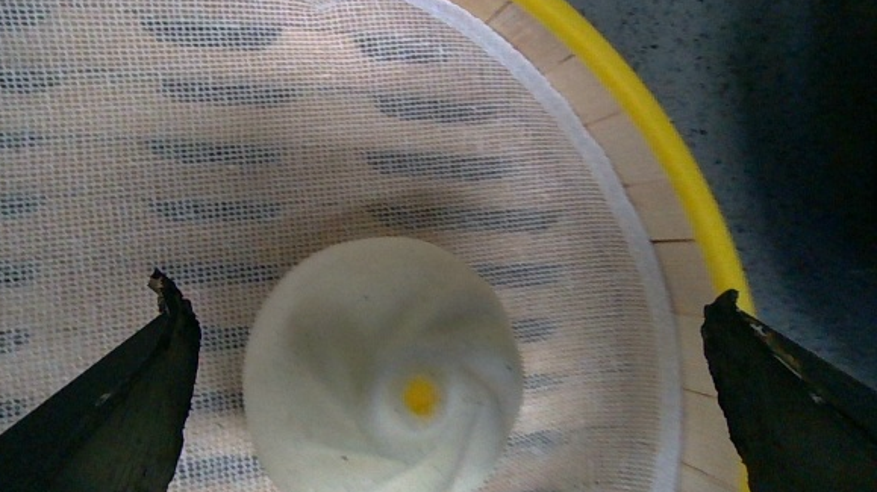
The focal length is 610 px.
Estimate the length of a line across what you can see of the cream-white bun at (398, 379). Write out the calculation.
Actual span ≈ 5.2 cm
Endpoints: (248, 422), (516, 347)
Span in pixels = √((516 - 248)² + (422 - 347)²) = 278 px
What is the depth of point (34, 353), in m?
0.12
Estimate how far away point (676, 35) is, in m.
0.20
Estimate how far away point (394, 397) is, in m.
0.10
